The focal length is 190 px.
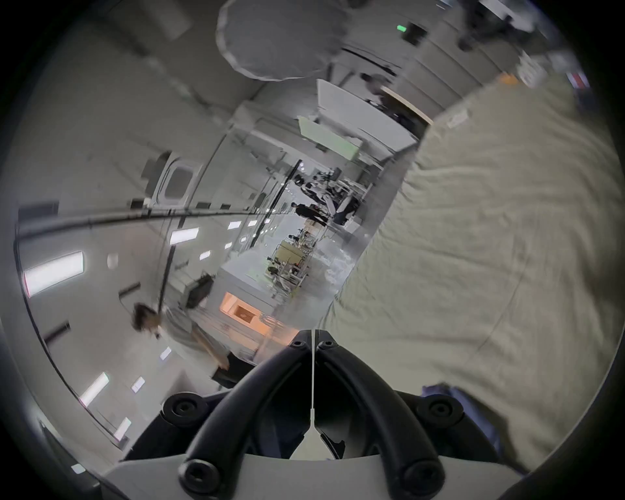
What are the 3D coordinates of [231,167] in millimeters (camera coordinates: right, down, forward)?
(-3182, -3278, 6411)

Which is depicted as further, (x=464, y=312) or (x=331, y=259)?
(x=331, y=259)

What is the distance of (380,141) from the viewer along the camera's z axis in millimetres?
2913

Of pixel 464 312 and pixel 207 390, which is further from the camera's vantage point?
pixel 207 390

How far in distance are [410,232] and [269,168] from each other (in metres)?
7.749

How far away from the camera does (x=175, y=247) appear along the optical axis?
13.660 ft

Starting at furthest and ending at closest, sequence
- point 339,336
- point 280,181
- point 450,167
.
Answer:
point 280,181 → point 339,336 → point 450,167

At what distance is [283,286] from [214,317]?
11.290 feet

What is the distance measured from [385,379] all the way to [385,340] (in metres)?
0.107

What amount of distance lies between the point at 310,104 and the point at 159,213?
6199mm

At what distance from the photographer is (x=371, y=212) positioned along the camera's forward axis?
9.380 feet

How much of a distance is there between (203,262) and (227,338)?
128.70 inches

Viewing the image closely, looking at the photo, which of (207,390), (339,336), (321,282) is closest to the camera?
(339,336)

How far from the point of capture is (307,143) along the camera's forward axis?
5.311m

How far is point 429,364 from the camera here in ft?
0.847

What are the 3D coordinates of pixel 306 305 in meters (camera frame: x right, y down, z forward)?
(-0.122, 1.141, 3.760)

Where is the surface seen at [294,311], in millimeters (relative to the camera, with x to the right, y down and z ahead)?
(-482, 1572, 4639)

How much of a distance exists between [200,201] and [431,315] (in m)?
7.534

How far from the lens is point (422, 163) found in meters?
0.725

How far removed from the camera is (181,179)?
269.8cm

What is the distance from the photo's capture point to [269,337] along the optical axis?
583.3 cm

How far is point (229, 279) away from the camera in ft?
22.098
